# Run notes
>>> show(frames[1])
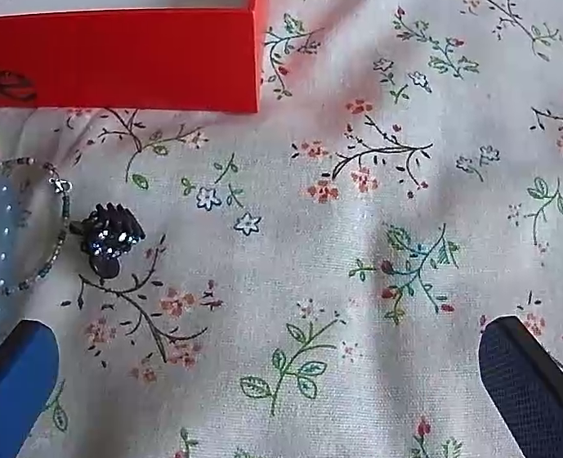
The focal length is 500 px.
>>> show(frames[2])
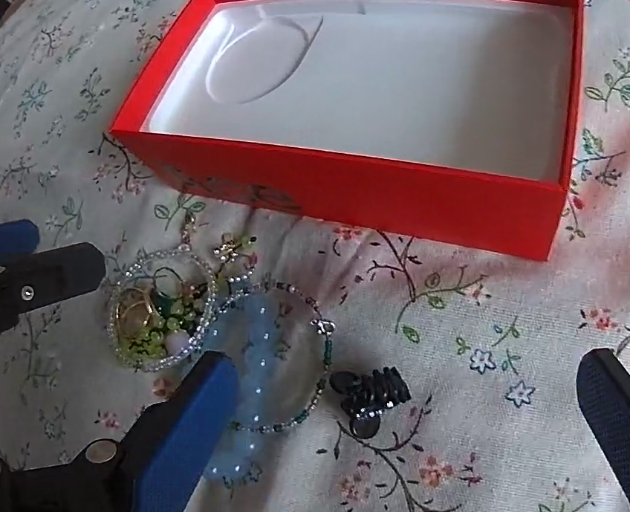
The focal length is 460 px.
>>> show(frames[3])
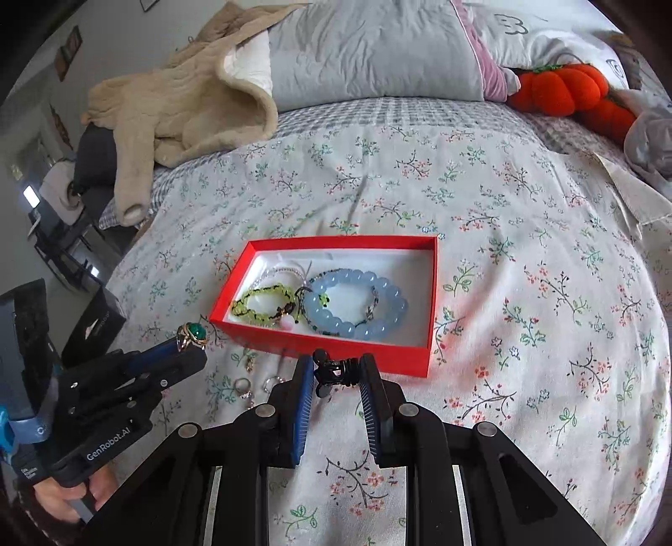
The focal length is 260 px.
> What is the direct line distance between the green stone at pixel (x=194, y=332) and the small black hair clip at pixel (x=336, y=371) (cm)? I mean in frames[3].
10.6
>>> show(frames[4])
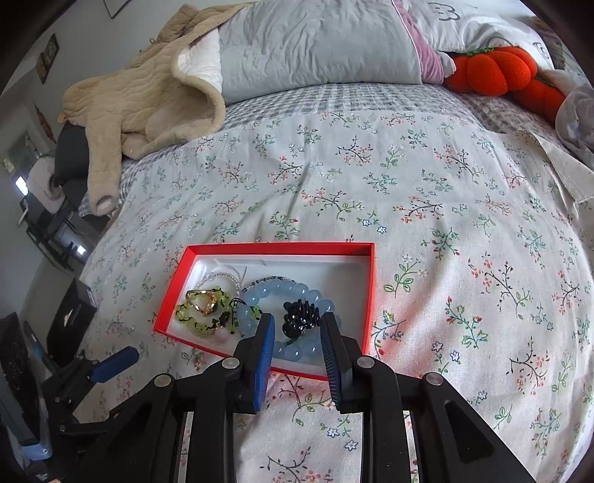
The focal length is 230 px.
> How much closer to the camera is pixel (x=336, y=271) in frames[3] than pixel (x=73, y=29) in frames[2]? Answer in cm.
11.4
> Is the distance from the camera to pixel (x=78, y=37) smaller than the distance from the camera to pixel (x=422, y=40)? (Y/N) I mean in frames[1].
Y
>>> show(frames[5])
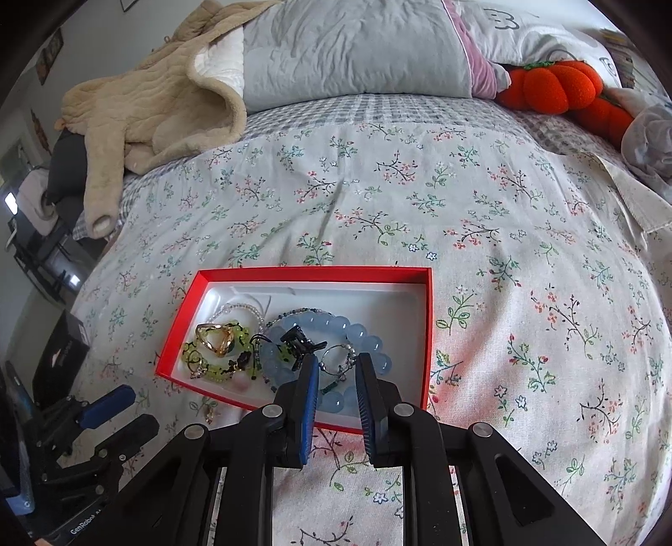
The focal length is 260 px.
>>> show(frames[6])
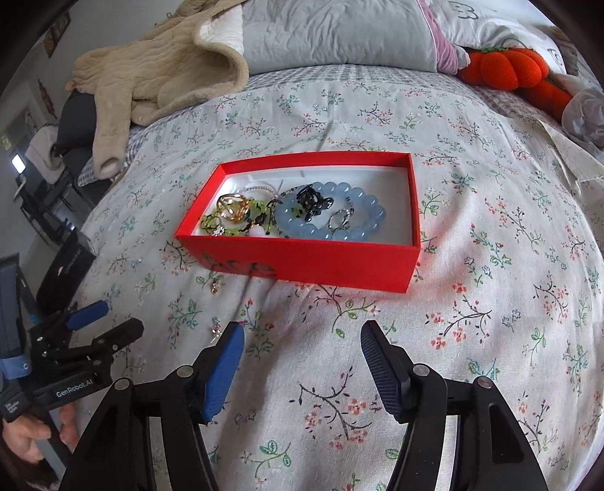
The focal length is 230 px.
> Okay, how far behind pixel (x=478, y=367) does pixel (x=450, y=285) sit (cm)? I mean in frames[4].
4.4
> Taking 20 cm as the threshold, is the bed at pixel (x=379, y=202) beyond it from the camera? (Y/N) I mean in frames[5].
Y
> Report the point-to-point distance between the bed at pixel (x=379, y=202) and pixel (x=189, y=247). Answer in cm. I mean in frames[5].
25.0
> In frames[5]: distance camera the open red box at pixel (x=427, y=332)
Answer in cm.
12.3
